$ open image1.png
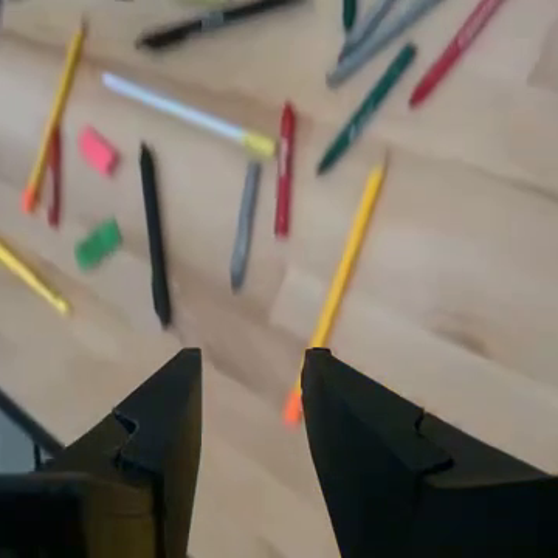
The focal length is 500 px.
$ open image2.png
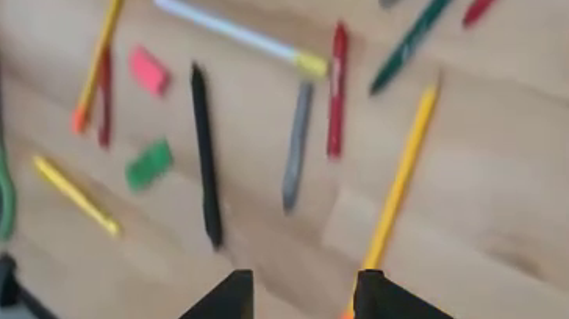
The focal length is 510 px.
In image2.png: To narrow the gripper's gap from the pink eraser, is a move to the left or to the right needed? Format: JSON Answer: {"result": "left"}
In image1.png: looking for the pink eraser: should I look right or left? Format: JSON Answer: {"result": "left"}
